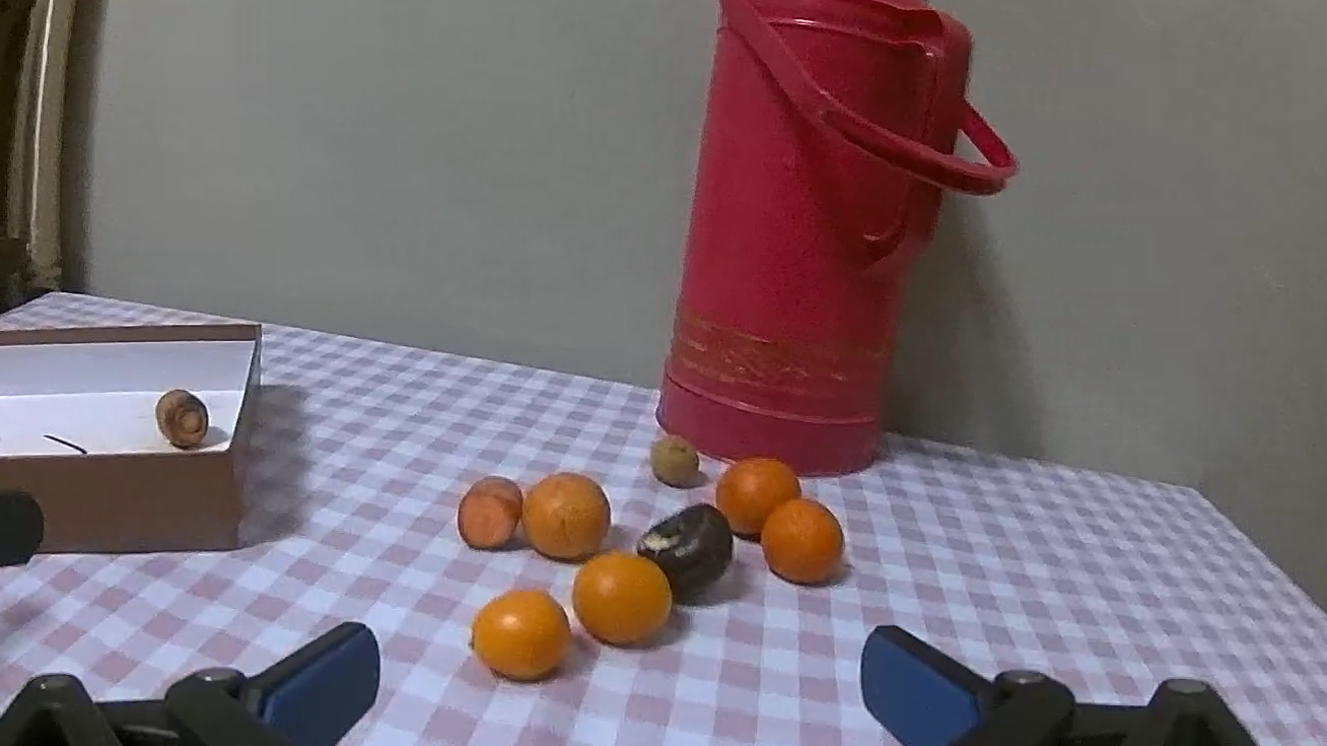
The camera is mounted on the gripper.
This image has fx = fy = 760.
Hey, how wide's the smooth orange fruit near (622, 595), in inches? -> approximately 1.4 in
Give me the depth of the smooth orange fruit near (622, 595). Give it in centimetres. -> approximately 26.6 cm
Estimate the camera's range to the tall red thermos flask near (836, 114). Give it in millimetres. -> approximately 327 mm
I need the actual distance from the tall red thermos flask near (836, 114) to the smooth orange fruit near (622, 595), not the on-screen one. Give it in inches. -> approximately 9.6 in
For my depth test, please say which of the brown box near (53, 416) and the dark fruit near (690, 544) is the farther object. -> the brown box
